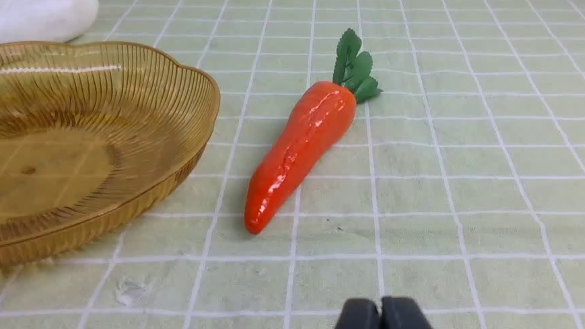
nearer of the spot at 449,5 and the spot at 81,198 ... The spot at 81,198.
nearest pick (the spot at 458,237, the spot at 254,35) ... The spot at 458,237.
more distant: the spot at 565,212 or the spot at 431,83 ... The spot at 431,83.
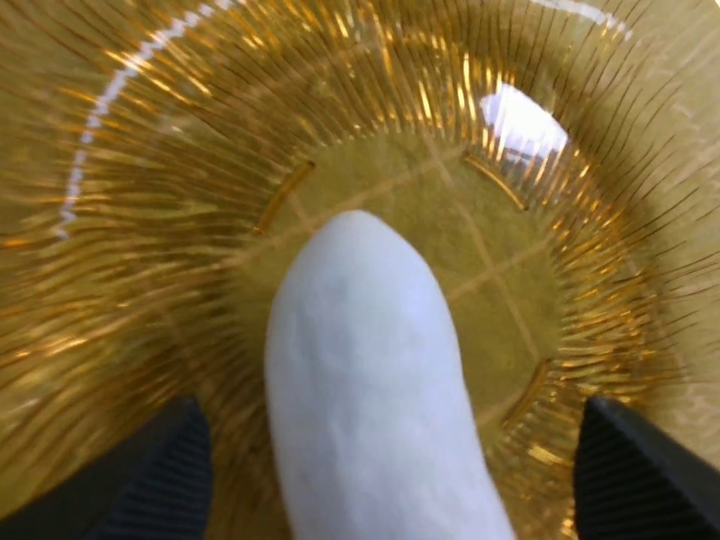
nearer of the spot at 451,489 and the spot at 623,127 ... The spot at 451,489.
